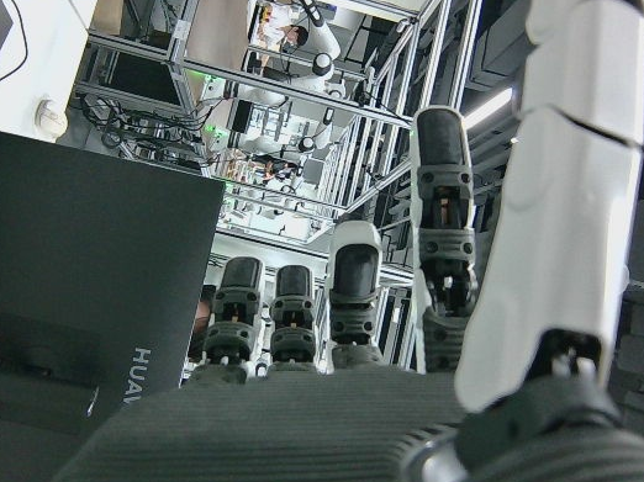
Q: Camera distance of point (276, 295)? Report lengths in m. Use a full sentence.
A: The distance between the camera and point (276, 295) comes out to 0.237m.
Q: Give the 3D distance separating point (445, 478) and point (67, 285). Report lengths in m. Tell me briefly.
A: distance from point (445, 478) to point (67, 285) is roughly 0.666m
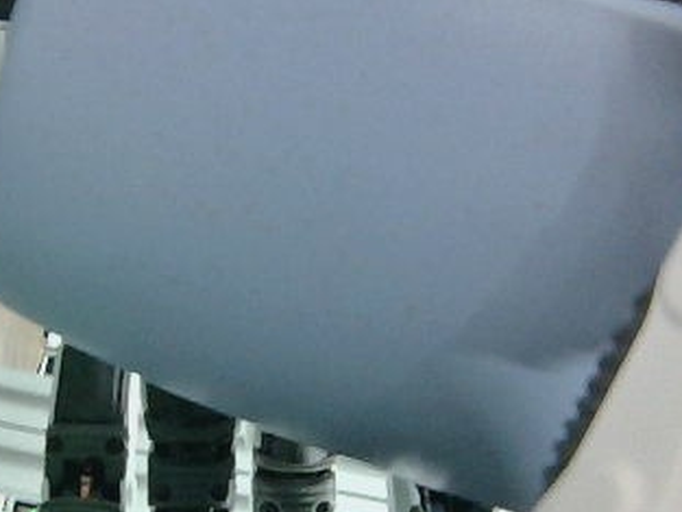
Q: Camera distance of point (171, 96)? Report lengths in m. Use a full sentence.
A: The distance between the camera and point (171, 96) comes out to 0.117m.
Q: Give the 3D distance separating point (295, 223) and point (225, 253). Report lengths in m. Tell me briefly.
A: distance from point (295, 223) to point (225, 253) is roughly 0.009m
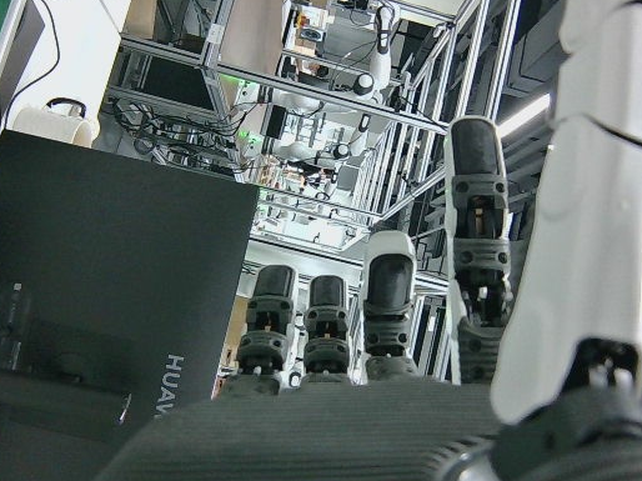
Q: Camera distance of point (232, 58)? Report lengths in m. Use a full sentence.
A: The distance between the camera and point (232, 58) comes out to 2.608m.
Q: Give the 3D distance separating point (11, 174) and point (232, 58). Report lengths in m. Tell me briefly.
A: distance from point (11, 174) to point (232, 58) is roughly 2.057m
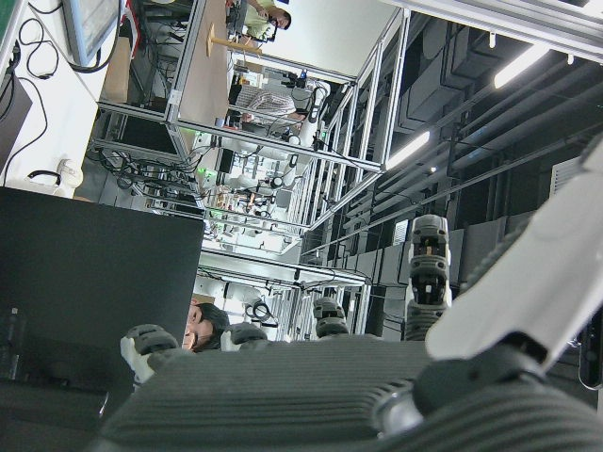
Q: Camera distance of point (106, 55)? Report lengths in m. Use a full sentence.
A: The distance between the camera and point (106, 55) comes out to 1.143m.
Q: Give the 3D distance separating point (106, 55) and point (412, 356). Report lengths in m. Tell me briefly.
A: distance from point (106, 55) to point (412, 356) is roughly 1.279m
